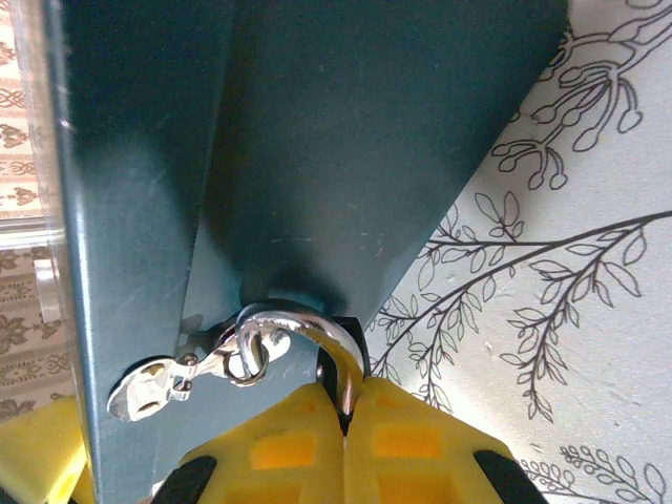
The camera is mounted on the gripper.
Is it the case that the spot at 279,279 is closer to the camera than the spot at 95,70?
Answer: no
What is the distance between the spot at 571,139 and the spot at 95,70, measured point to point (mm)? Reply in plain English.
Answer: Around 72 mm.
Depth of the spot at 571,139 from the viewer (mm)? Reply in plain English.
Answer: I'd estimate 71 mm.
What's the distance to the spot at 352,155 from the camera position (mm)? Reply in plain English.
Answer: Depth: 67 mm.
The spot at 516,360 is less than 48 mm from camera, true?
Answer: no
What's the camera's distance to the spot at 166,273 (mm)? Reply in plain English.
Answer: I'd say 62 mm.
What's the depth to the spot at 545,308 (mm)? Reply in plain English.
Answer: About 79 mm from the camera.
